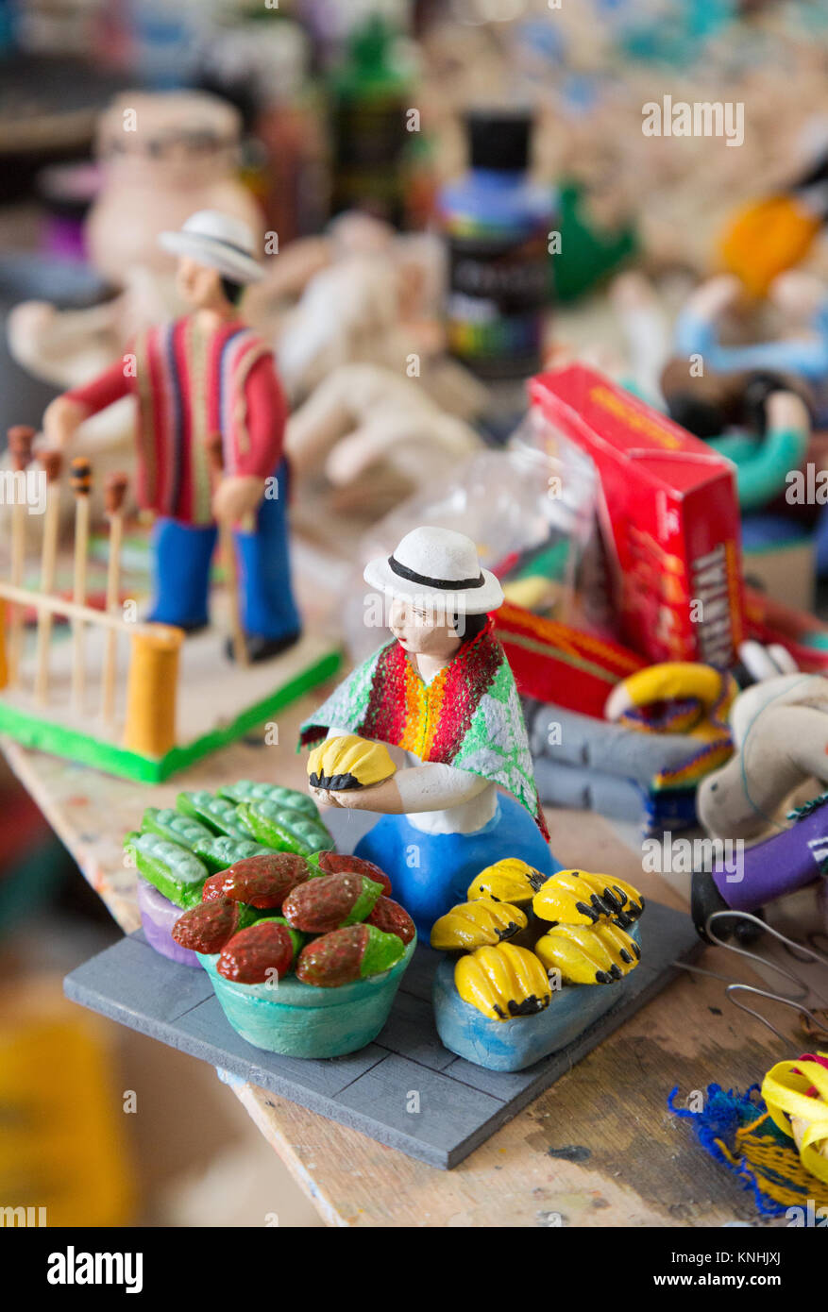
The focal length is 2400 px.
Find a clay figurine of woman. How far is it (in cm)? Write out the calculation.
Pixel: (438, 729)
Endpoints: (423, 528), (427, 933)
Apparent span = sqrt((427 - 423)^2 + (933 - 528)^2) = 405 px
True span ≈ 9.4 cm
Depth = focal length * true span / apparent span = 2400 * 9.4 / 405 = 55.7 cm
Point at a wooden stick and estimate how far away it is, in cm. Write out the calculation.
Pixel: (80, 568)
Endpoints: (77, 710), (80, 456)
Apparent span = sqrt((80 - 77)^2 + (710 - 456)^2) = 254 px
True span ≈ 7.0 cm
Depth = focal length * true span / apparent span = 2400 * 7.0 / 254 = 66.1 cm
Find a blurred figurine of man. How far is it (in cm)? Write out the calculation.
Pixel: (181, 430)
Endpoints: (189, 218), (252, 659)
Apparent span = sqrt((252 - 189)^2 + (659 - 218)^2) = 445 px
True span ≈ 12.5 cm
Depth = focal length * true span / apparent span = 2400 * 12.5 / 445 = 67.4 cm
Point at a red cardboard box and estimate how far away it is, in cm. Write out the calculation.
Pixel: (656, 517)
Endpoints: (582, 365), (724, 666)
Apparent span = sqrt((724 - 582)^2 + (666 - 365)^2) = 333 px
True span ≈ 9.1 cm
Depth = focal length * true span / apparent span = 2400 * 9.1 / 333 = 65.6 cm
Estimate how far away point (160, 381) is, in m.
0.675
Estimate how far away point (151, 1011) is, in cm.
55.8
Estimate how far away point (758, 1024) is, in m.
0.570
